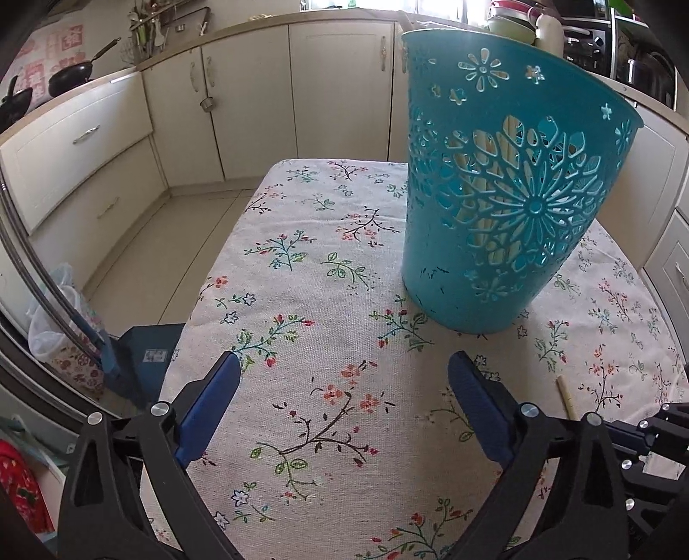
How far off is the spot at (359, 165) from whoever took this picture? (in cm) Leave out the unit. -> 31.9
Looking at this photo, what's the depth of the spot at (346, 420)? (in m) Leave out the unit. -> 0.122
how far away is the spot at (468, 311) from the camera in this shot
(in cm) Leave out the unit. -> 14.2
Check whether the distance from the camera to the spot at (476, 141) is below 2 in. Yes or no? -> No.
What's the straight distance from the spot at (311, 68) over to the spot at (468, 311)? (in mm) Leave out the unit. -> 995
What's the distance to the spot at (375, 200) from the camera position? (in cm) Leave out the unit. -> 25.9
